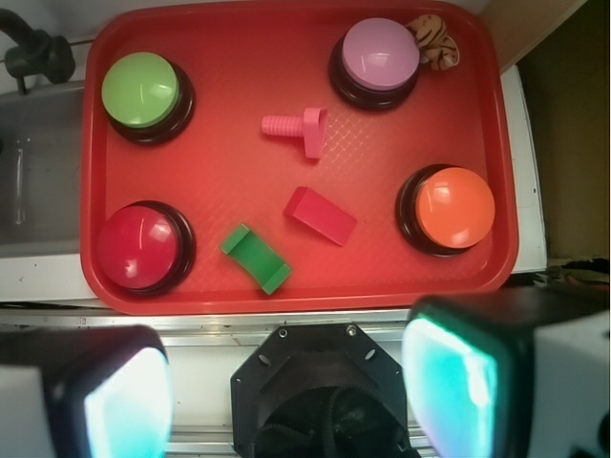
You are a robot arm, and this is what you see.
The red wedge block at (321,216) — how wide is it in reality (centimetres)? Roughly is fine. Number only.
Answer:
3
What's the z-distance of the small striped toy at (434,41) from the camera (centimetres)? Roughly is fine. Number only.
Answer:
28
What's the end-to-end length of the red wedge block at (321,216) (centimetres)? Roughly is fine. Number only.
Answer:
6
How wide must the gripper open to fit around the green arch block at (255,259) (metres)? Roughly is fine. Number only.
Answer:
0.03
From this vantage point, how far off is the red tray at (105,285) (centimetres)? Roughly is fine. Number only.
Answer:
29
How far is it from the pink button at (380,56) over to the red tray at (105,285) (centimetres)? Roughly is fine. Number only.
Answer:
33
